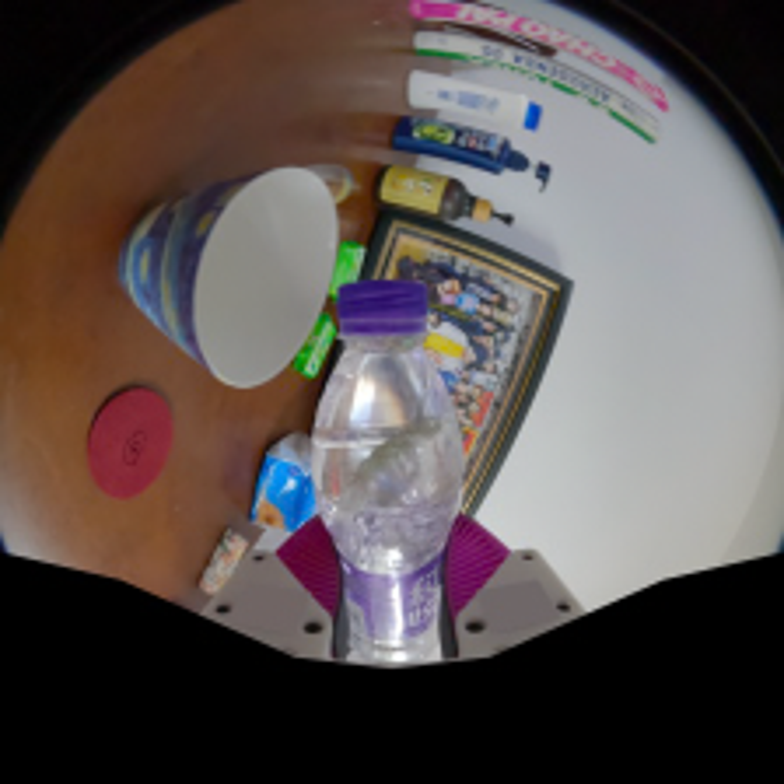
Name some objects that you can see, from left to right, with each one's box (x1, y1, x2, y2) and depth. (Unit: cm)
small patterned packet: [200, 528, 248, 595], 32.0 cm
blue snack packet: [248, 434, 315, 532], 39.1 cm
green small box: [294, 312, 336, 378], 38.5 cm
green small box: [329, 242, 364, 301], 37.1 cm
framed group photo: [364, 210, 574, 514], 47.6 cm
dark blue pump bottle: [392, 116, 528, 175], 30.8 cm

